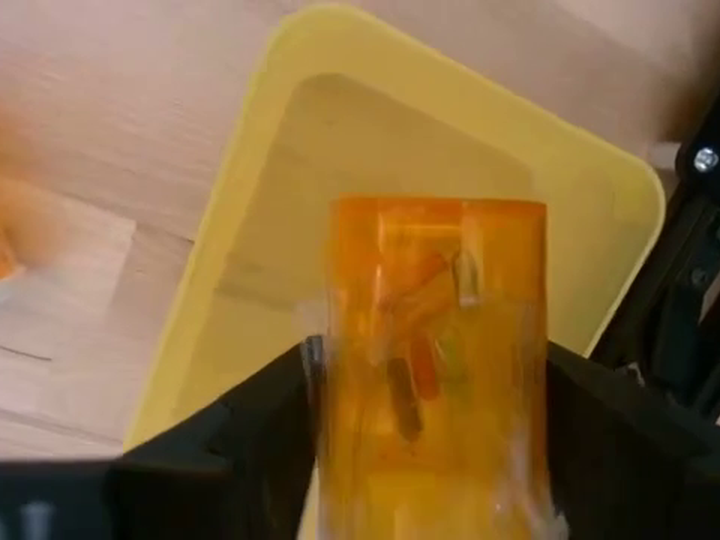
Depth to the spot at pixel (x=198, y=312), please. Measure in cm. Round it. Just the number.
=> 20
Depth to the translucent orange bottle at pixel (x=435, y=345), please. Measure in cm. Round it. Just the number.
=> 9
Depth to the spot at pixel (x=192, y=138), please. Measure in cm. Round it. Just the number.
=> 18
